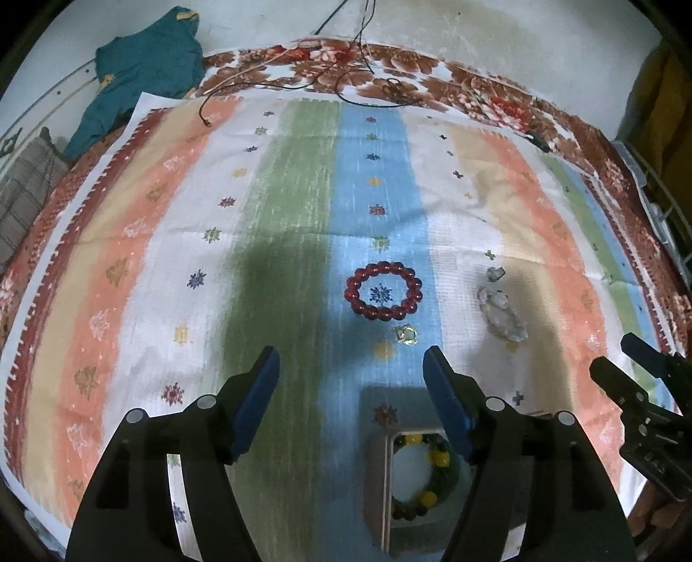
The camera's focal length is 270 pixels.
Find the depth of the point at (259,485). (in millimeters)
154 mm
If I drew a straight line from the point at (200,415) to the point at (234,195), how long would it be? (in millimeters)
298 mm
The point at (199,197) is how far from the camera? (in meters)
0.293 m
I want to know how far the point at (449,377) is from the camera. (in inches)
3.6 in
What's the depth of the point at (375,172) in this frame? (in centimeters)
35.0 cm
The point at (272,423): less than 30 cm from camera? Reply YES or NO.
YES
